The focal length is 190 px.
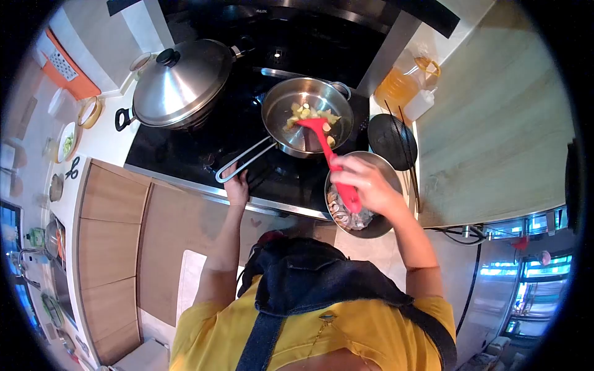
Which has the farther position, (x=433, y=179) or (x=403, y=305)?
(x=433, y=179)

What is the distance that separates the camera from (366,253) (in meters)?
1.33

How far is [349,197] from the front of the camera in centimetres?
28.9

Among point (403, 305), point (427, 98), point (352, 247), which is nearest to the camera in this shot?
point (403, 305)

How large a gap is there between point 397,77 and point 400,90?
0.174 ft

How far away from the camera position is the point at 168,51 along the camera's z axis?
0.33 meters

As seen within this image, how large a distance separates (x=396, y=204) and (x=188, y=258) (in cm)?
142.3

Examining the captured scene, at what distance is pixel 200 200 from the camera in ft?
4.49

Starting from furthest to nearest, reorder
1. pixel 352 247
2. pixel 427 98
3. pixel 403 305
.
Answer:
1. pixel 352 247
2. pixel 427 98
3. pixel 403 305

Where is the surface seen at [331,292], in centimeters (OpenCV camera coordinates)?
(5.6, 14.8, 23.1)

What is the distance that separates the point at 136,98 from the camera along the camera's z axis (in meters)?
0.39

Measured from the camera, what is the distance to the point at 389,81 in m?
0.55

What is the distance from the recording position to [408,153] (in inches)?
22.50

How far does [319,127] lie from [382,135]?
0.37m

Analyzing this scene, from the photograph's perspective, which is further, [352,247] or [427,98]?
[352,247]

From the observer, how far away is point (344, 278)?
0.27 m

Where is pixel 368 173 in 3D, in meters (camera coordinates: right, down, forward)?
(0.122, -0.021, 0.283)

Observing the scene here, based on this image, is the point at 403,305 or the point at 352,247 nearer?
the point at 403,305

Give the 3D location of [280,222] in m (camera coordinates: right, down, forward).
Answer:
(-0.073, 0.252, 1.298)

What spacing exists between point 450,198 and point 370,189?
0.35 m

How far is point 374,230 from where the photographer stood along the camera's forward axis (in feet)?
1.69

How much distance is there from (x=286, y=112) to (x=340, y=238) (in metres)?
1.05

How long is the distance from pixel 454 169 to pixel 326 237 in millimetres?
1031
